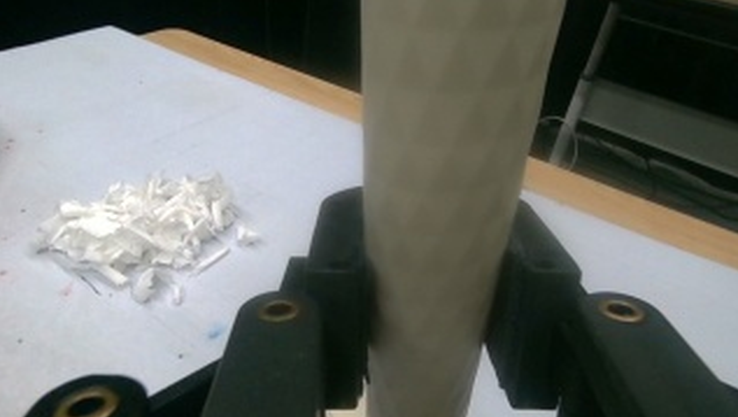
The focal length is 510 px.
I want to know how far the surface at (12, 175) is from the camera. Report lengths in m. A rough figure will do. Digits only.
0.38

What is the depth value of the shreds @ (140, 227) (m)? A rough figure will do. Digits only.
0.34

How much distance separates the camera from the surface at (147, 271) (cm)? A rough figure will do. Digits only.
32

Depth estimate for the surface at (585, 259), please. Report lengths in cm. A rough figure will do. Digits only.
37

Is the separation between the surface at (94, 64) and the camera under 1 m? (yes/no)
yes

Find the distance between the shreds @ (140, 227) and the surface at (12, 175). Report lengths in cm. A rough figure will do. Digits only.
13

